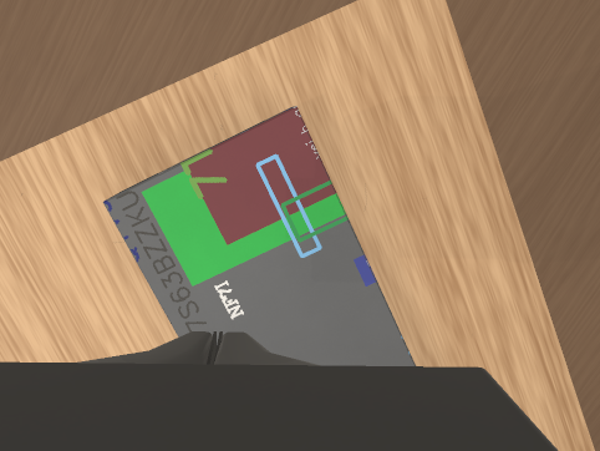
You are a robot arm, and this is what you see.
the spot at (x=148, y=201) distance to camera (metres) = 0.234
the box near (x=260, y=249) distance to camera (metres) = 0.244
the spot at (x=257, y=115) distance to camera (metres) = 0.268
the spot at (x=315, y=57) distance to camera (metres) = 0.265
